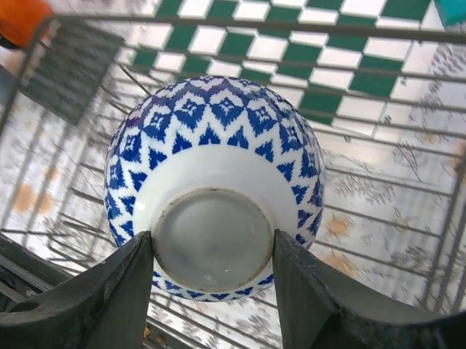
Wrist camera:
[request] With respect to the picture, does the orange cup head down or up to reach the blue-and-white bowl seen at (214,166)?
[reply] Down.
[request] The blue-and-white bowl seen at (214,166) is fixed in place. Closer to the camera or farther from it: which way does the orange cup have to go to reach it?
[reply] Closer.
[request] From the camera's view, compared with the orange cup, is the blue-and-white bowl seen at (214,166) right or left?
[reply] Right.
